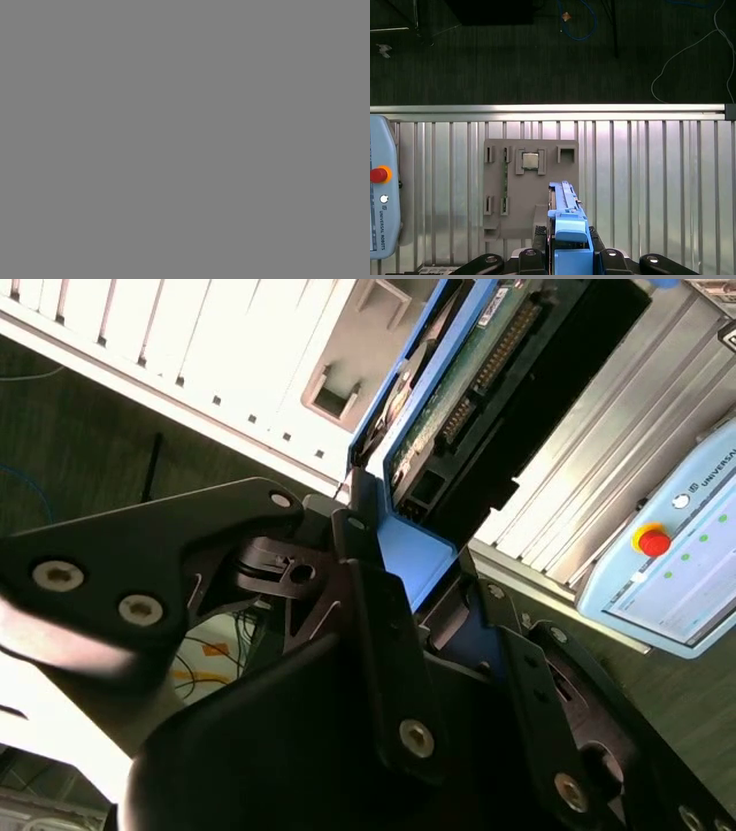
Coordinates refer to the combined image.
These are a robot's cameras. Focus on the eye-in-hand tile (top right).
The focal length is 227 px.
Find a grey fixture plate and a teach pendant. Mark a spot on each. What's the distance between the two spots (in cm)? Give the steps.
Grey fixture plate: pixel (530, 188), depth ≈ 48.9 cm
Teach pendant: pixel (382, 194), depth ≈ 45.4 cm
Difference across the image ≈ 29.8 cm
Depth difference = 48.9 - 45.4 = 3.5 cm
Distance = √(difference across the image² + depth difference²) = √(29.8² + 3.5²) = 30.0 cm
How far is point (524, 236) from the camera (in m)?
0.490
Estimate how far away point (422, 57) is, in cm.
130.9
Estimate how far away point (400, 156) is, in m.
0.498
